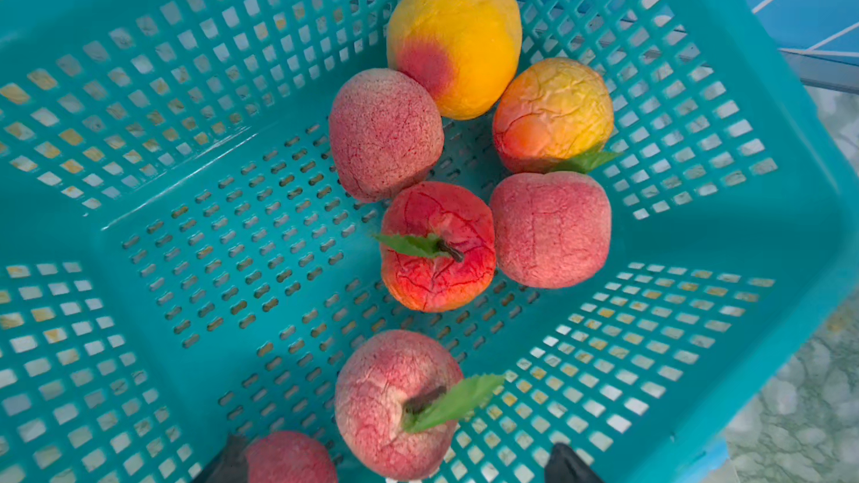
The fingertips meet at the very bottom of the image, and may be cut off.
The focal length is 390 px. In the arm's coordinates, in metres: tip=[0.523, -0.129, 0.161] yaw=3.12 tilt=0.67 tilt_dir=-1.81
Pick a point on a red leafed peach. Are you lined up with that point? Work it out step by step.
Red leafed peach: pixel (435, 282)
Spot straight below the gripper: (357, 398)
Error right in the picture ~ 0.039 m
Error up in the picture ~ 0.050 m
Picture right, in the arm's axes = (cos(yaw), sin(yaw)) = (cos(3.12), sin(3.12)) = (-1.000, 0.022)
Picture up, in the arm's axes = (-sin(yaw), cos(yaw)) = (-0.022, -1.000)
Move = error right * picture right + error up * picture up = 0.039 * (-1.000, 0.022) + 0.050 * (-0.022, -1.000) = (-0.040, -0.049) m
Goal = tip + move = (0.523, -0.129) + (-0.040, -0.049) = (0.483, -0.178) m
Length of the move = sqrt((-0.040)**2 + (-0.049)**2) = 0.063 m
Lined up (within 0.02 m)? 0.063 >= 0.02, so no
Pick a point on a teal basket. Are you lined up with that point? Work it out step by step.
Teal basket: pixel (97, 286)
Spot straight below the gripper: (357, 398)
Error right in the picture ~ -0.137 m
Error up in the picture ~ 0.049 m
Picture right, in the arm's axes = (cos(yaw), sin(yaw)) = (cos(3.12), sin(3.12)) = (-1.000, 0.022)
Picture up, in the arm's axes = (-sin(yaw), cos(yaw)) = (-0.022, -1.000)
Move = error right * picture right + error up * picture up = -0.137 * (-1.000, 0.022) + 0.049 * (-0.022, -1.000) = (0.136, -0.052) m
Goal = tip + move = (0.523, -0.129) + (0.136, -0.052) = (0.659, -0.181) m
Length of the move = sqrt(0.136**2 + (-0.052)**2) = 0.146 m
Lined up (within 0.02 m)? 0.146 >= 0.02, so no
